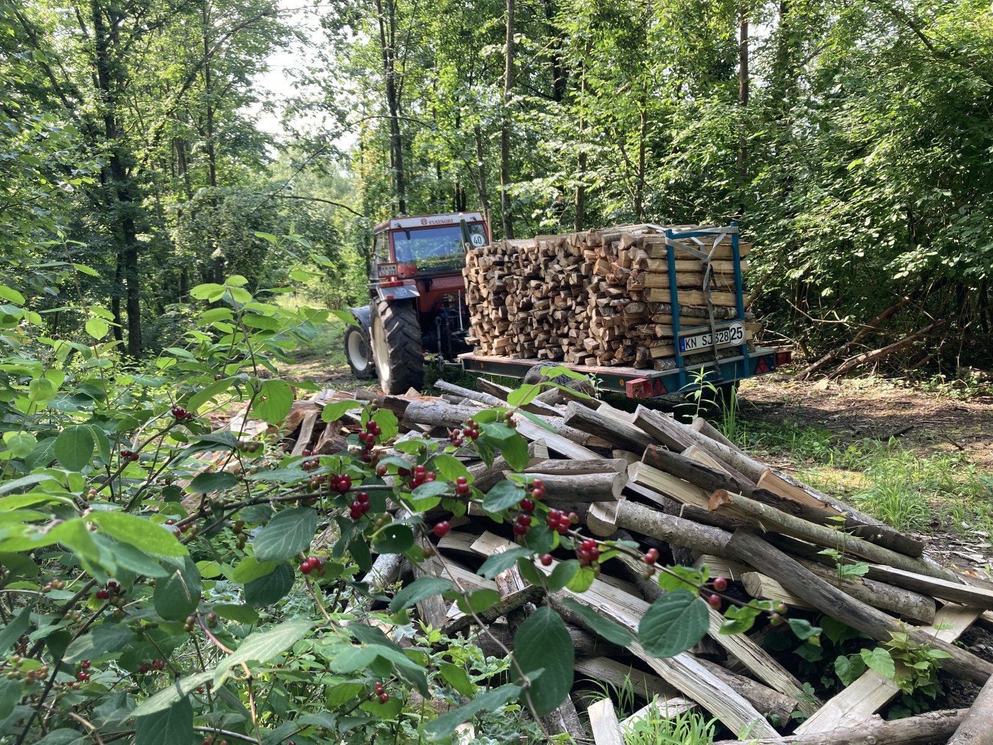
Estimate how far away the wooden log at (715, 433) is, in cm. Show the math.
Opposite edges: (691, 423), (741, 450)
Physical size ≈ 35.9 cm
Size in the image = √((741 - 691)² + (450 - 423)²) = 57 px
Focal length ≈ 650 px
Depth = focal length · physical size / size in the image = 650 · 35.9 / 57 = 409.4 cm
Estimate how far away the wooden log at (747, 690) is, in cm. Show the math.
Opposite edges: (698, 661), (796, 708)
Physical size ≈ 42.6 cm
Size in the image = √((796 - 698)² + (708 - 661)²) = 109 px
Depth = focal length · physical size / size in the image = 650 · 42.6 / 109 = 254.0 cm
